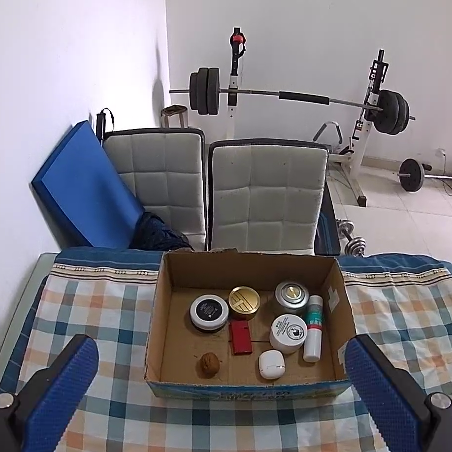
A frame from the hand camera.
Input: At which pixel can you see an open brown cardboard box, and how far away, in inches? Don't guess: give "skip" if it isn't shown.
Output: <164, 297>, 21.6 inches
Input: Where in the image can you see the gold-lidded round tin? Don't guess: give "skip" if it isn't shown.
Output: <243, 302>
Input: Does the white-lidded round jar @ <288, 333> surpass 1.7 inches in width? Don't guess: give "skip" if it isn't shown.
Output: yes
